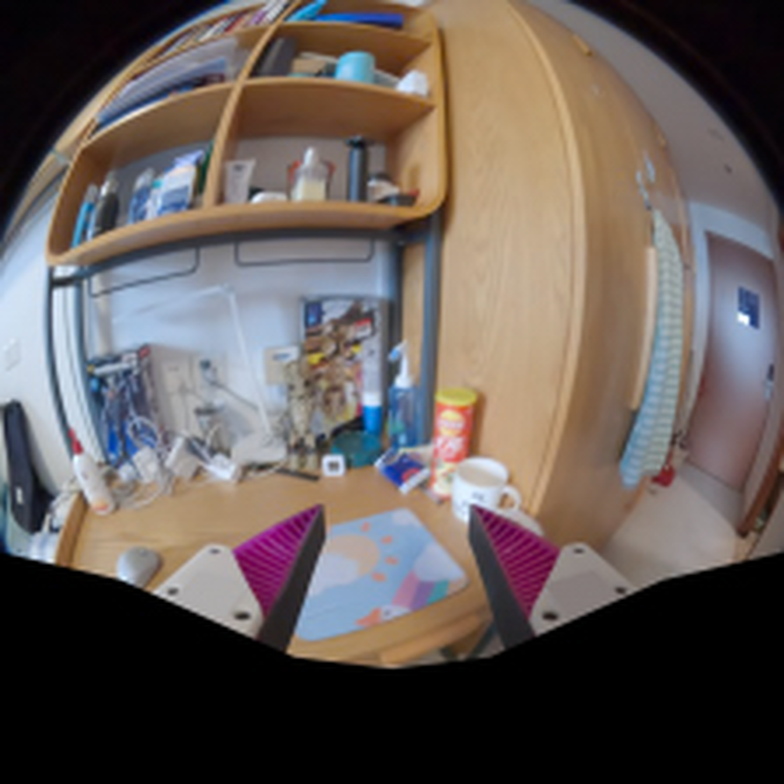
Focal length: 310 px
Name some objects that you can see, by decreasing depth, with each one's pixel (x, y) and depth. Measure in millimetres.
blue spray bottle: [404, 393]; 704 mm
white desk lamp: [264, 446]; 701 mm
small white cube: [330, 463]; 645 mm
blue snack package: [400, 470]; 634 mm
white mug: [484, 481]; 523 mm
red chip can: [453, 414]; 514 mm
black cylindrical bottle: [358, 148]; 432 mm
blue mouse pad: [379, 568]; 413 mm
white bottle: [309, 180]; 401 mm

